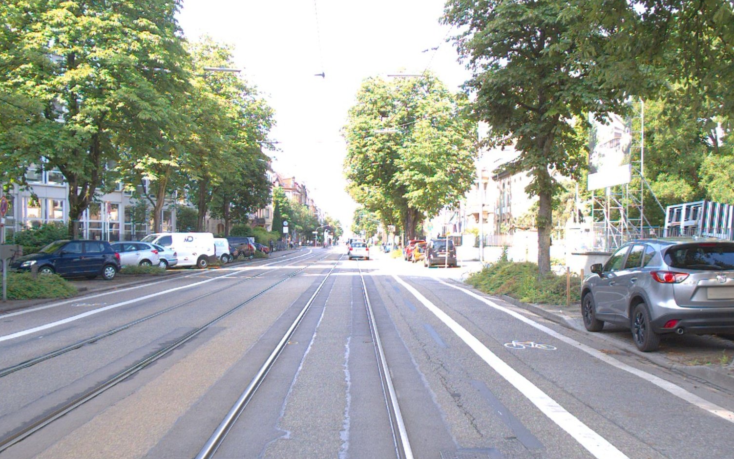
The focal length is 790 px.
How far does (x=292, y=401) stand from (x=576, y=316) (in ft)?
31.0

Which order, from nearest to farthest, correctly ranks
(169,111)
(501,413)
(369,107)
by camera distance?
(501,413), (169,111), (369,107)

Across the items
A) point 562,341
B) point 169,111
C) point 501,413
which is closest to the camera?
point 501,413

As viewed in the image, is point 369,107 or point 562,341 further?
point 369,107

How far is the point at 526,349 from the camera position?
12261mm

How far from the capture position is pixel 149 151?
3742 centimetres

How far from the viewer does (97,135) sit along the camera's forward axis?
103 feet

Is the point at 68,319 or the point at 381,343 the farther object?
the point at 68,319

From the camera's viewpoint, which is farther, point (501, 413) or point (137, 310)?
point (137, 310)

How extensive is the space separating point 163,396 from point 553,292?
14.9m

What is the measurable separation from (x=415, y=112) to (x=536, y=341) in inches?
2270

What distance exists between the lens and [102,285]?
30475mm

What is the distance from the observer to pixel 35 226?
53549 millimetres

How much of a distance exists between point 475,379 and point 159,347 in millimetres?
5284

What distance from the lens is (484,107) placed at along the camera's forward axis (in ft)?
76.6

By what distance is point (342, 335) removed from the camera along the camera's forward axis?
1348 cm

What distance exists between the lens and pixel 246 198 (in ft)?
240

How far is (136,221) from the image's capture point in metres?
64.0

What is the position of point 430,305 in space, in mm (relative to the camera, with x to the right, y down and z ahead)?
(1667, 1892, 20461)

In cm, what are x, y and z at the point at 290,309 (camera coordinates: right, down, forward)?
(-185, 183, 1899)

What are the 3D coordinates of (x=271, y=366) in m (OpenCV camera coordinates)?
(-1.25, 1.72, 10.33)

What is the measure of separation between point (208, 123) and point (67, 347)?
33.9m

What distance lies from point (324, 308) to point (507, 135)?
26.1 ft
